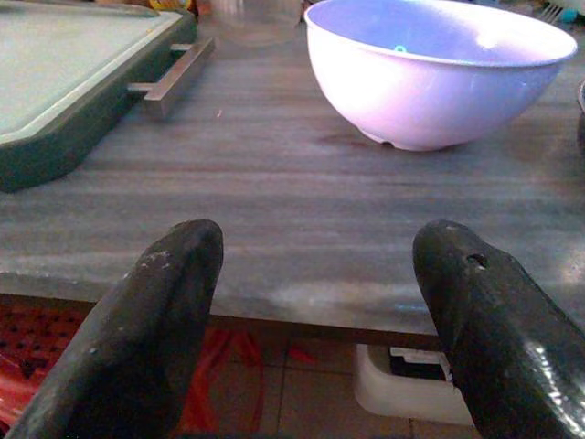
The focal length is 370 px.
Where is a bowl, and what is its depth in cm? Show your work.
Location: (427, 75)
Opposite edges: (315, 75), (556, 75)
Size in the image = 556 − 315 = 241 px
Physical size ≈ 11.2 cm
Distance from the camera = focal length × physical size / size in the image = 370 × 11.2 / 241 = 17.2 cm
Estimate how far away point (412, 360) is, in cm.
63.1
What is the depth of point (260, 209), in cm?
17.0
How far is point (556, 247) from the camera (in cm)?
16.1
